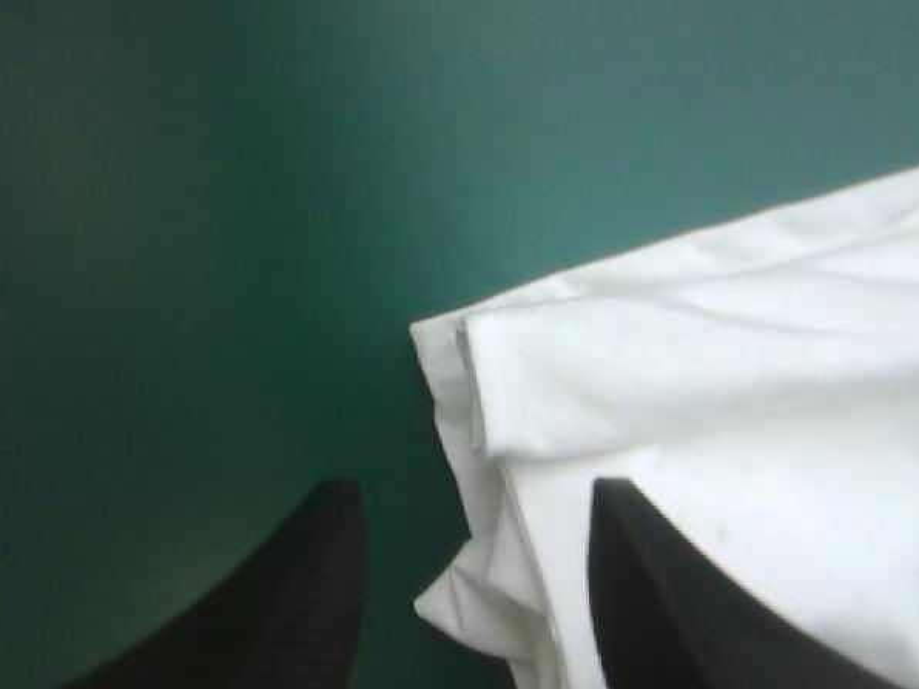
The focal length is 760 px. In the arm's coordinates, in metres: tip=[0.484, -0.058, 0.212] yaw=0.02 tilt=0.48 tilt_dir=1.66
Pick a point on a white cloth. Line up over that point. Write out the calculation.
White cloth: pixel (767, 366)
Spot straight below the gripper: (494, 480)
Error right in the picture ≈ 0.080 m
Error up in the picture ≈ 0.031 m
Picture right, in the arm's axes = (cos(yaw), sin(yaw)) = (cos(0.02), sin(0.02)) = (1.000, 0.020)
Picture up, in the arm's axes = (-sin(yaw), cos(yaw)) = (-0.020, 1.000)
Move = error right × picture right + error up × picture up = 0.080 × (1.000, 0.020) + 0.031 × (-0.020, 1.000) = (0.079, 0.033) m
Target = tip + move = (0.484, -0.058) + (0.079, 0.033) = (0.563, -0.025) m
Distance to move = √(0.079² + 0.033²) = 0.086 m
Lined up before the move (within 0.02 m)? 0.086 ≥ 0.02, so no
